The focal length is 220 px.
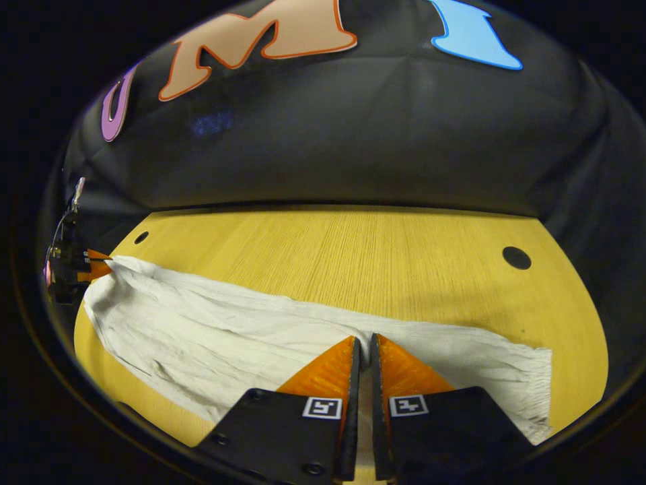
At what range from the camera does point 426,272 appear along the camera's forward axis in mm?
258

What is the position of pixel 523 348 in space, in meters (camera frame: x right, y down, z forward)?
(0.201, 0.127, 0.123)

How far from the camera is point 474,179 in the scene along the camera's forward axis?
11.47 inches

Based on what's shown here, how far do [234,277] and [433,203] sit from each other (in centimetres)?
36.0

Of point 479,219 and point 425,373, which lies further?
point 479,219

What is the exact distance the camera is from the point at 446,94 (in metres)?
0.208

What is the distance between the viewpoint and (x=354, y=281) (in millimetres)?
267

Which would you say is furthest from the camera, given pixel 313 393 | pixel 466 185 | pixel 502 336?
pixel 466 185

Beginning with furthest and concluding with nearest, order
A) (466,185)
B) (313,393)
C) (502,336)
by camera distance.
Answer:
1. (466,185)
2. (502,336)
3. (313,393)

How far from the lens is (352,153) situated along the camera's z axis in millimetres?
312

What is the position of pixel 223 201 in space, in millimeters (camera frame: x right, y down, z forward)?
(-219, -101, 430)

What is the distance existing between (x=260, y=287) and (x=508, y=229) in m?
0.439

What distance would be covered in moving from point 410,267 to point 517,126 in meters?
0.339

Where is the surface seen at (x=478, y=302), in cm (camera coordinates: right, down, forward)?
(18.4, 8.3, 20.3)

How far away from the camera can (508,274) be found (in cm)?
22.2

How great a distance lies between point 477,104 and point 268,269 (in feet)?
1.412

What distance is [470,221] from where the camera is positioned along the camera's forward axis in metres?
0.329

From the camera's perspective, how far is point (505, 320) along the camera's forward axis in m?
0.172

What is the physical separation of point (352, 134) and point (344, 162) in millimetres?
55

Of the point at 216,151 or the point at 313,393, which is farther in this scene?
the point at 216,151

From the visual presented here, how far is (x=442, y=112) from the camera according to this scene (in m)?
0.230

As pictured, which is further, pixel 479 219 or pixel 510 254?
pixel 479 219

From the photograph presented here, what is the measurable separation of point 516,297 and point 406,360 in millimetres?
220
